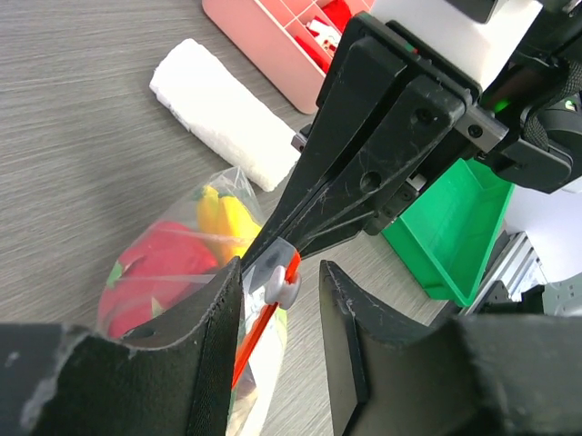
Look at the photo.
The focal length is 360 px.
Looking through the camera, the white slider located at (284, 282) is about fifteen centimetres away.
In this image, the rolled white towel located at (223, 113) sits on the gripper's left.
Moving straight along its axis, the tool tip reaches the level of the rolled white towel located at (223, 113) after twenty-six centimetres.
